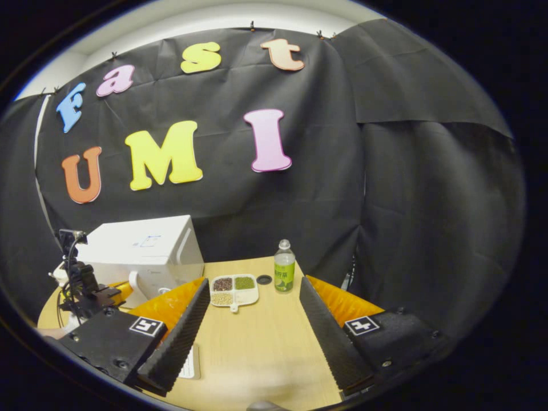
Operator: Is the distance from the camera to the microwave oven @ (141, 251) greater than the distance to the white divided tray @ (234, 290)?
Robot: No
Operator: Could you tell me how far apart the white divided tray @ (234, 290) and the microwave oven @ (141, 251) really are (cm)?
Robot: 33.4cm
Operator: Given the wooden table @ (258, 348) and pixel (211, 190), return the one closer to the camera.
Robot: The wooden table @ (258, 348)
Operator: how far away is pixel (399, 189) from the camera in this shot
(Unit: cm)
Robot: 60.5cm
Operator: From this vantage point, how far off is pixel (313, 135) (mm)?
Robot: 739mm
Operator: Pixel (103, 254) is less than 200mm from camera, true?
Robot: No
